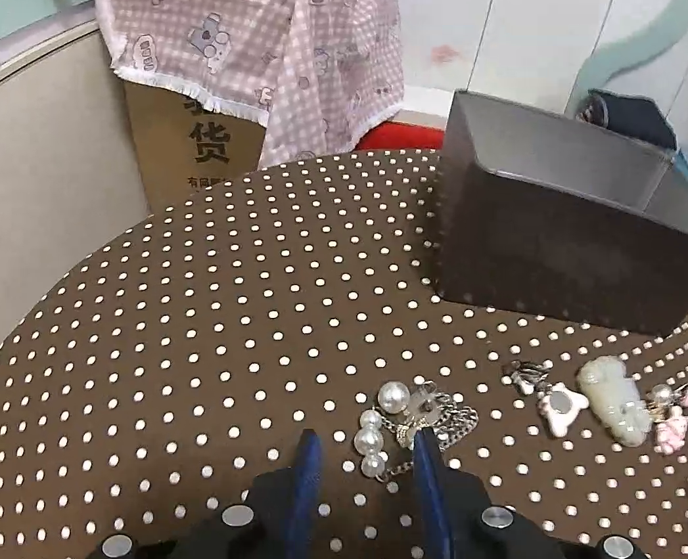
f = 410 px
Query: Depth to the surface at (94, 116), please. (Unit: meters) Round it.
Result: about 0.71 m
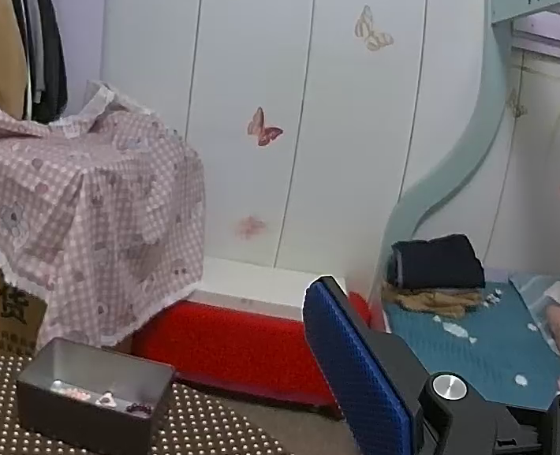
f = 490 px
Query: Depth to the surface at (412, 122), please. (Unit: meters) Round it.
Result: about 1.66 m
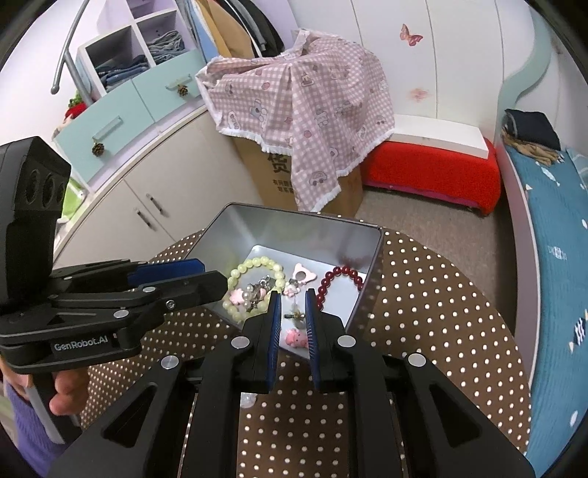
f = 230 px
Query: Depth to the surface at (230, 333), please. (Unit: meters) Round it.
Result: about 0.20 m
